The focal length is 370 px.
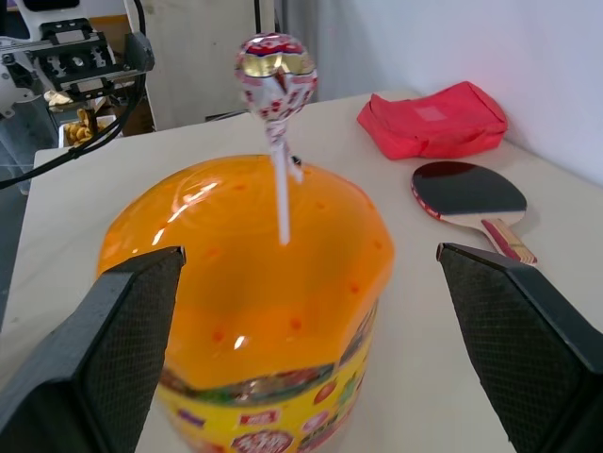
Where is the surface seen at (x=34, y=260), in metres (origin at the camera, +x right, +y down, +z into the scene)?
(-0.304, 0.042, 0.432)

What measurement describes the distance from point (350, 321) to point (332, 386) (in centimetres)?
4.8

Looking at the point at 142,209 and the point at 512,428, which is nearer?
the point at 512,428

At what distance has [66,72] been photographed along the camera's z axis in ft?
0.973

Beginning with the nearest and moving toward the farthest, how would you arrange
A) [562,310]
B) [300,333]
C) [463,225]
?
[562,310] → [300,333] → [463,225]

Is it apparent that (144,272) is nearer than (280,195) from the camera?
Yes

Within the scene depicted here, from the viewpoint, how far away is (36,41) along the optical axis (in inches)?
11.28

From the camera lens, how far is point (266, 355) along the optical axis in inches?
6.02

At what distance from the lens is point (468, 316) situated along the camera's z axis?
0.087 meters

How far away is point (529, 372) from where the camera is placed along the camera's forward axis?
0.066 meters

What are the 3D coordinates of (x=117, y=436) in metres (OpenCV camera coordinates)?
(-0.030, 0.037, 0.063)

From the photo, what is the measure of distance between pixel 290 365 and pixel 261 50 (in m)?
0.123

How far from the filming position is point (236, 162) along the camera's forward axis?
21.7cm

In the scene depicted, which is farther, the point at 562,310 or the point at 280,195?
the point at 280,195

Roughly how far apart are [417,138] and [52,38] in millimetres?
489

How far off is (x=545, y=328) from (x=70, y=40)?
361mm

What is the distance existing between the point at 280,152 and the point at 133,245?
9.0 centimetres

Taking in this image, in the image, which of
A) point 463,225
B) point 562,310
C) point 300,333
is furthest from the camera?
point 463,225

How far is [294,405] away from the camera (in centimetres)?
18.7

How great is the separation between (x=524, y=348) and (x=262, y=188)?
144 mm

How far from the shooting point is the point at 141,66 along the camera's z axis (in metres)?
0.312

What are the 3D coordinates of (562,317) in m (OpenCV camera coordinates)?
(0.046, 0.016, 0.063)

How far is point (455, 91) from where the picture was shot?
71.5 cm
